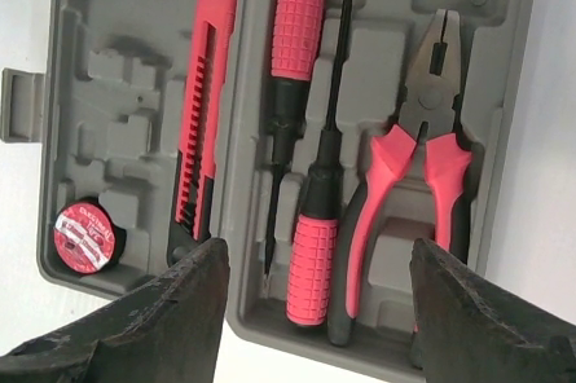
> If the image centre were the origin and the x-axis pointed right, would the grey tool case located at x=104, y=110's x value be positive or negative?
negative
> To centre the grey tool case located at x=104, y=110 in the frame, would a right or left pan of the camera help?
left
